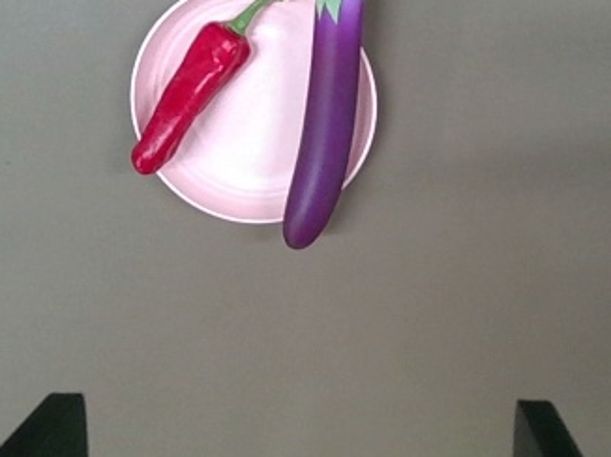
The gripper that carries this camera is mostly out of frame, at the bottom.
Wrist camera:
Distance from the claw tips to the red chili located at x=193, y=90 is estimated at 43.6 centimeters.
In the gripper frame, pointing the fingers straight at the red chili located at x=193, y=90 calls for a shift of 11.0 centimeters left and 8.8 centimeters up.
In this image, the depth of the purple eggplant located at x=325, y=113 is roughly 53.6 centimeters.
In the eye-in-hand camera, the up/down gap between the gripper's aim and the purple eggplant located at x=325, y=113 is 7.0 centimeters up.
